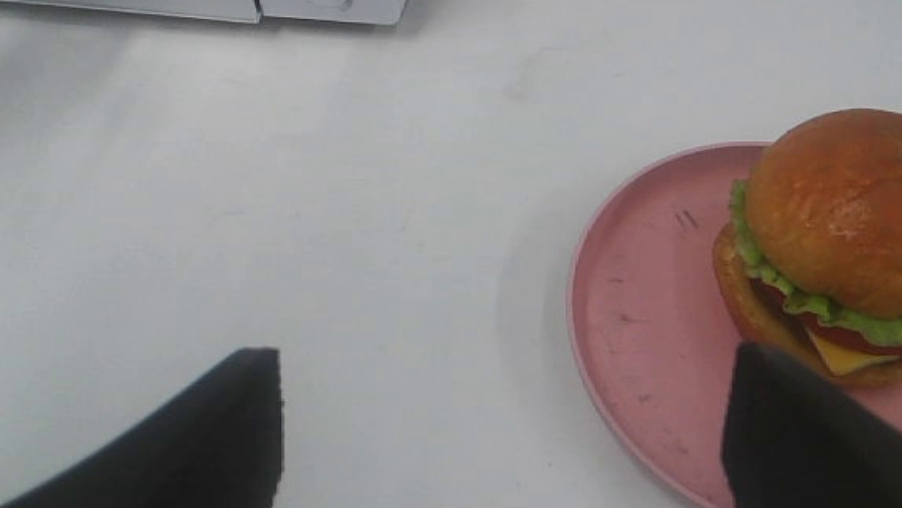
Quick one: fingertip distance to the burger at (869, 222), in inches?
Approximately 8.5 inches
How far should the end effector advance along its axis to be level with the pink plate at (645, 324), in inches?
Approximately 9.1 inches
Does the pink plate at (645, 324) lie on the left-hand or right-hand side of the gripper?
Right
